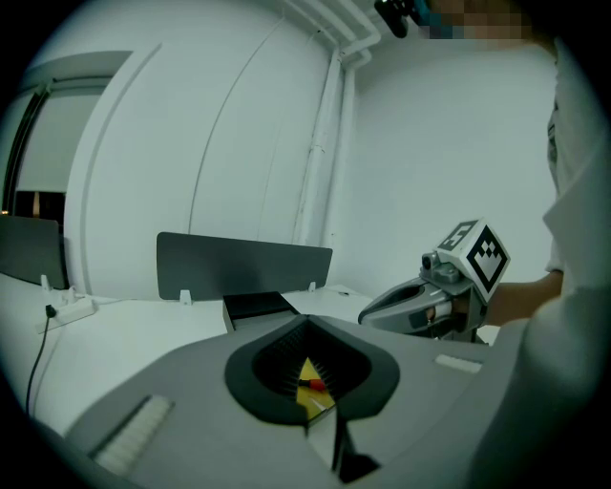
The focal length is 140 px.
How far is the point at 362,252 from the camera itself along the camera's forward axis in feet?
3.179

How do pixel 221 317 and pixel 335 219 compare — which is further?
pixel 335 219

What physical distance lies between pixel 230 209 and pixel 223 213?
3.3cm

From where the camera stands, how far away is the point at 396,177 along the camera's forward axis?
0.819m

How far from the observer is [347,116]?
83.4 centimetres

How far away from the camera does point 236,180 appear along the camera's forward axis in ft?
1.860

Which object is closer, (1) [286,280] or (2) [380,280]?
(1) [286,280]

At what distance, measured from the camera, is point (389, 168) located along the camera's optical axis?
2.811 ft

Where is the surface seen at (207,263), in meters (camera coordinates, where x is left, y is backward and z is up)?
(0.341, -0.446, -0.067)

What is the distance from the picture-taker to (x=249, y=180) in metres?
0.603

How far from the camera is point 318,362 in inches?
3.39

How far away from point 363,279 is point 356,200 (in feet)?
1.923

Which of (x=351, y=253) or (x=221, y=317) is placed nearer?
(x=221, y=317)

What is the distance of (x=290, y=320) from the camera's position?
0.325ft

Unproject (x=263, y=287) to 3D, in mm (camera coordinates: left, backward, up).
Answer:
(186, -604, -189)

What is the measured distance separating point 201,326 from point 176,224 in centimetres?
38.7

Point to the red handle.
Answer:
(313,384)

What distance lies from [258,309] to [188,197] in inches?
19.64
